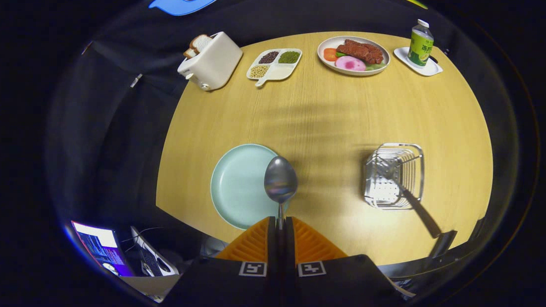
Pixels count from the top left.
[request] Could you check which is nearer to the camera, the point at (x=243, y=153) or the point at (x=253, y=68)?
[reply] The point at (x=243, y=153)
[request] From the camera, how far is the point at (x=262, y=123)?
[reply] 38.0 centimetres
[request] what is distance of the point at (x=405, y=99) to the camera
[reply] 25.0 centimetres
[request] Which is the more faraway one, the point at (x=215, y=186) or the point at (x=369, y=119)?
[reply] The point at (x=215, y=186)
[request] Judging from the image, how far is the point at (x=262, y=123) from the point at (x=369, y=119)?
[reply] 24.1 centimetres
[request] I'd like the distance from the camera to the point at (x=382, y=87).
[reply] 28.1 centimetres
[request] So how far is the point at (x=253, y=68) from the point at (x=382, y=87)?
[reply] 37.9 centimetres
